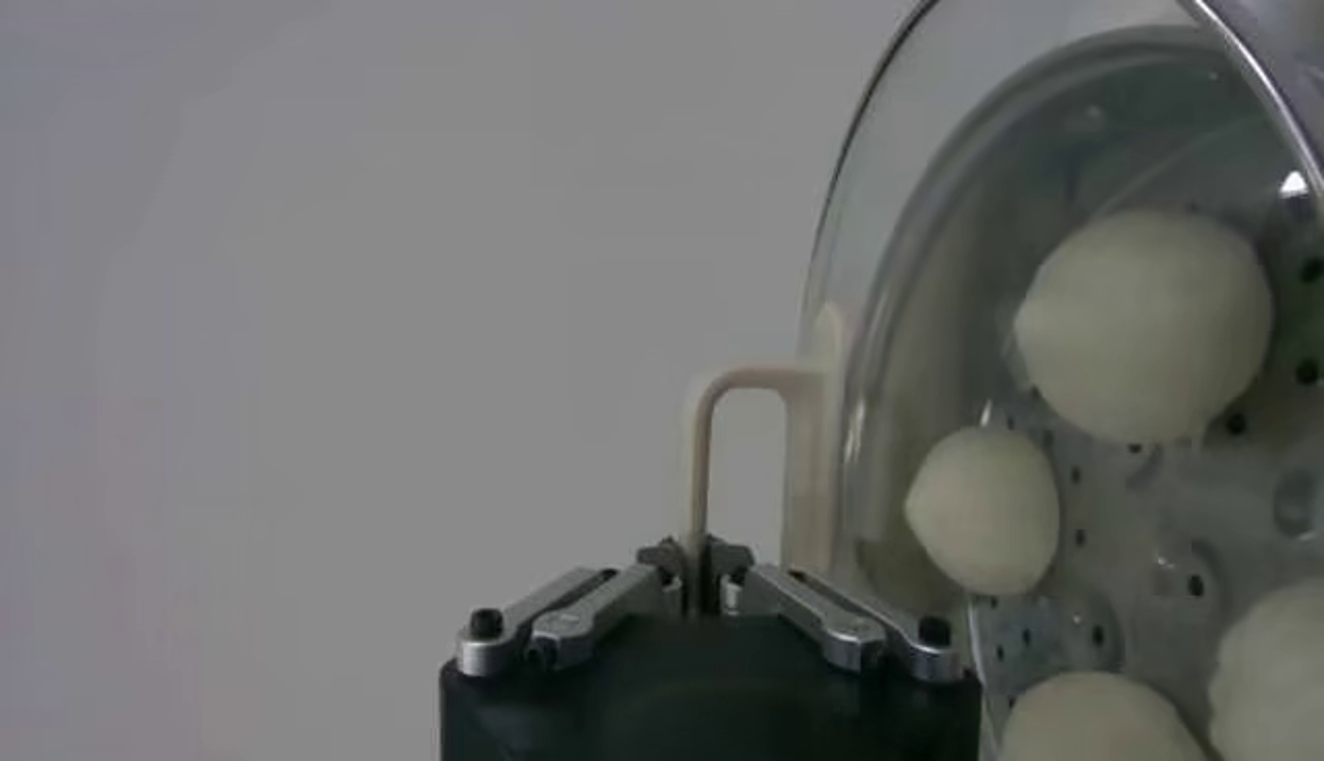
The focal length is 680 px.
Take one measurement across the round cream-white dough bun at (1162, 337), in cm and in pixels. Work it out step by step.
Physical size ≈ 7.9 cm
Edges: (1065, 239), (1227, 402)
Size in pixels = √((1227 - 1065)² + (402 - 239)²) = 230 px
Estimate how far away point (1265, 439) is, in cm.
19.8
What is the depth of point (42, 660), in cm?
52.0
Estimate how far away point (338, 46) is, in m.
0.476
